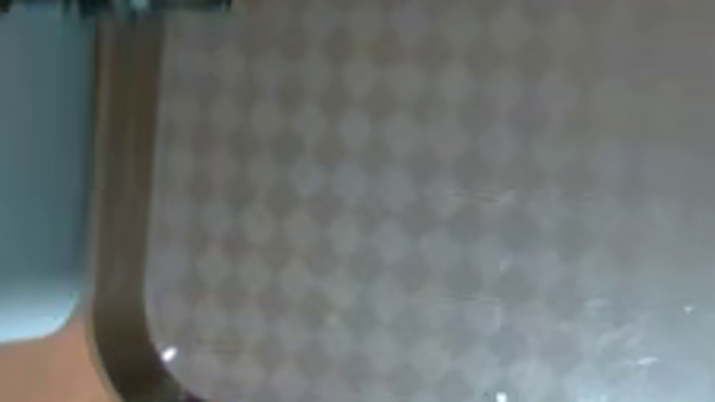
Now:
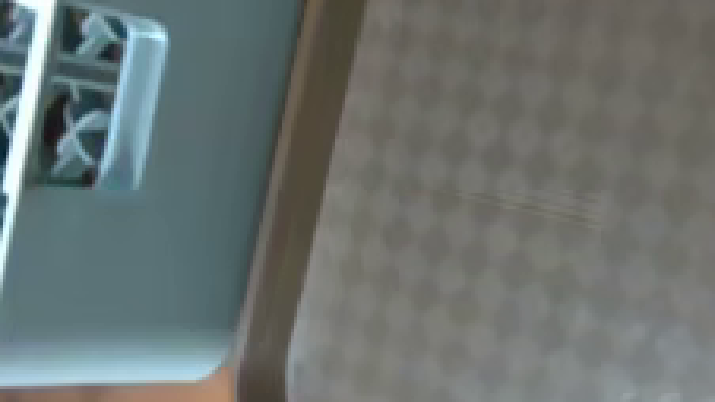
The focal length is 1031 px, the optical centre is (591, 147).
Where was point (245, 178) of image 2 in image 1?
[65, 111]
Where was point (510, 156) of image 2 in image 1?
[352, 44]
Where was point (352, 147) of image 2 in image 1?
[180, 60]
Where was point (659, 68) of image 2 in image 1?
out of view
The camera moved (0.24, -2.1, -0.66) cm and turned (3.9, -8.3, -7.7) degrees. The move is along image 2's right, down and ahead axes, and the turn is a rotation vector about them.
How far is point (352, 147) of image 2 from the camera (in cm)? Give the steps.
In image 1: (180, 60)
Lens distortion: small
Without the rotation = (180, 60) rotated by (-3.9, 8.3, 7.7) degrees = (356, 91)
Disparity in y = 91 - 147 = -56 px
Pixels from centre = 91 - 147 = -56 px
Depth = (focal length · move down - pixels from centre · move ahead) / disparity = (1031 · (-2.1) - (-56) · (-0.66)) / (-56) = (-2165.1 - 36.96) / (-56) = -2202.06 / (-56) = 39.3 cm
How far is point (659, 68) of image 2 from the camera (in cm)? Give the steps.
In image 1: out of view, so can't triangulate
Depth ≈ 33.1 cm
